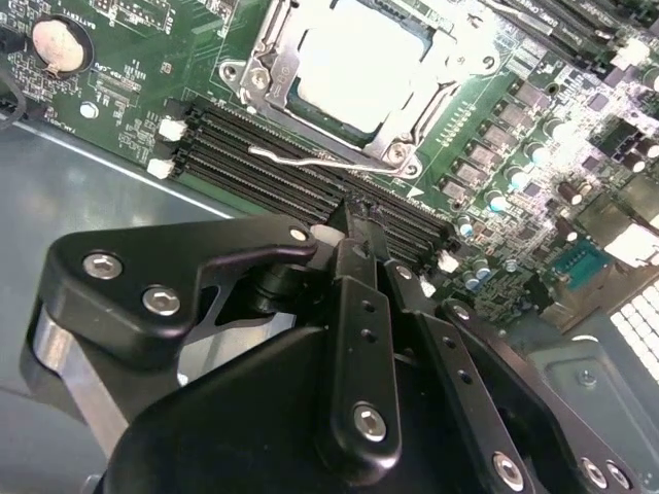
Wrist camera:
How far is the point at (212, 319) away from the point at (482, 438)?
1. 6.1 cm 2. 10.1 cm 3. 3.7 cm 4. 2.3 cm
1
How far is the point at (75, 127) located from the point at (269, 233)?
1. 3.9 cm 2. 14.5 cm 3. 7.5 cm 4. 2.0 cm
2
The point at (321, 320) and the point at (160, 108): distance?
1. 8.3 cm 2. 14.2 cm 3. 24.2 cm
2
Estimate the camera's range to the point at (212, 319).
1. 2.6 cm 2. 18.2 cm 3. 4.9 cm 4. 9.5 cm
4
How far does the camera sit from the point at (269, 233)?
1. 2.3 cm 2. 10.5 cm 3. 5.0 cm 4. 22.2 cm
2
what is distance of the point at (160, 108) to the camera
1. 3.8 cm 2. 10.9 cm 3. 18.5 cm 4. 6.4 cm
3
